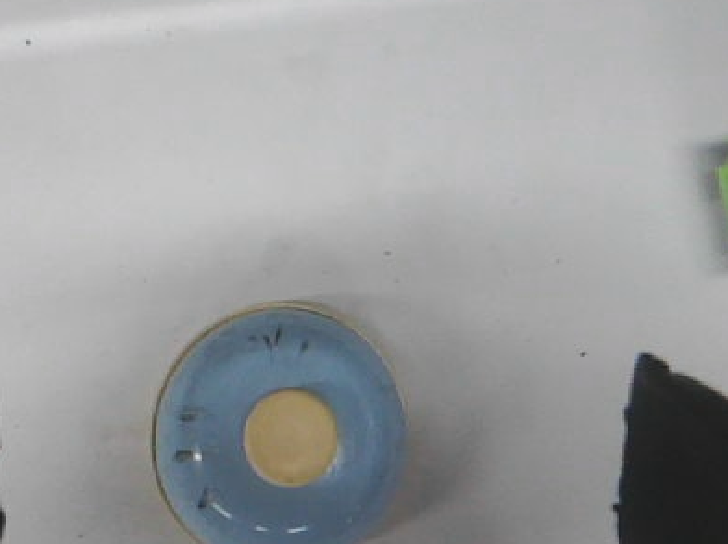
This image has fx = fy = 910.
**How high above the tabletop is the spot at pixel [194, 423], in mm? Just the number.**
37

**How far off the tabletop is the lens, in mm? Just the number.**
240

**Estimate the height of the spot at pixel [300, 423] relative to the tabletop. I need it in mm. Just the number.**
41

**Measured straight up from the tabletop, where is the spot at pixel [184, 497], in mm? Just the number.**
36

